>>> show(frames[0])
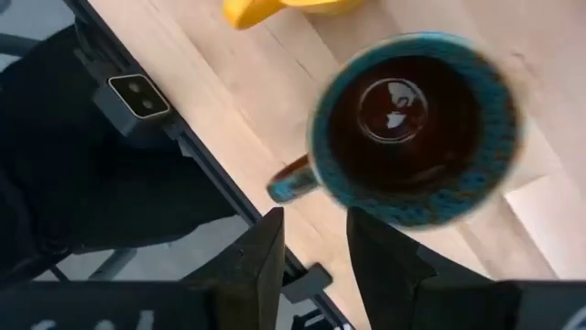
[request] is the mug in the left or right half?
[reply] right
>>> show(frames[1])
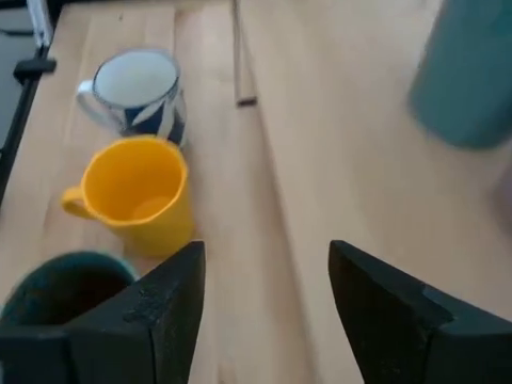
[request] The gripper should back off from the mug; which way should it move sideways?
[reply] right
